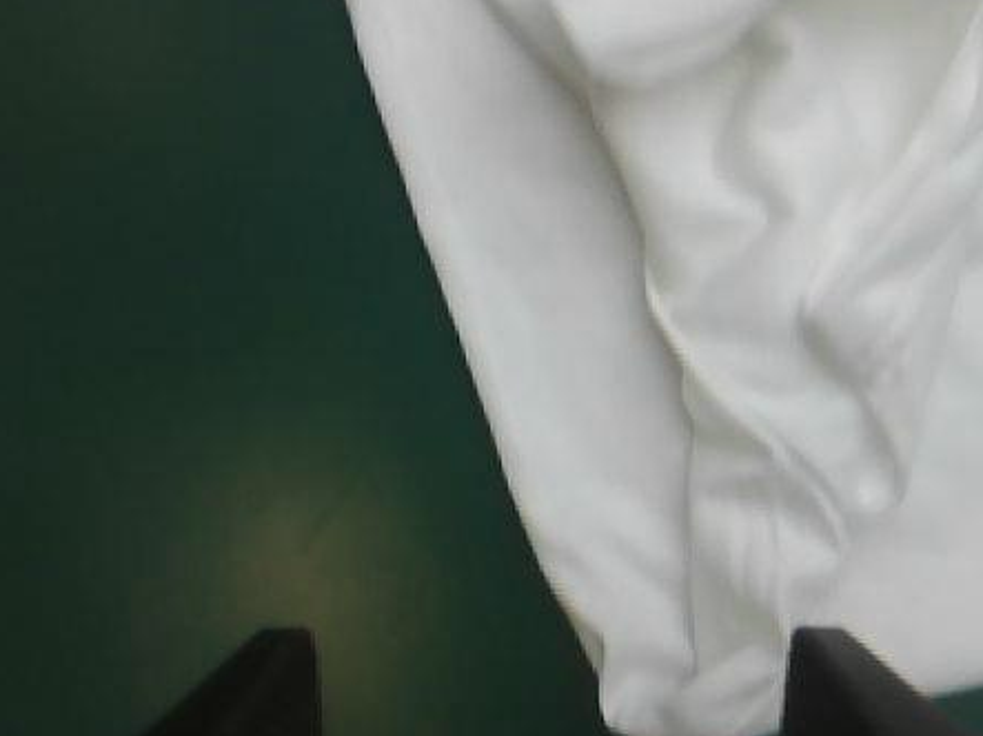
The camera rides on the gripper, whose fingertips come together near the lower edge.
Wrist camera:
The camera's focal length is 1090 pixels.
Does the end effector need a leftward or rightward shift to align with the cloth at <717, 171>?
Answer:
right
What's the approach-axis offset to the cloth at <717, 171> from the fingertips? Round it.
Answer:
0.14 m
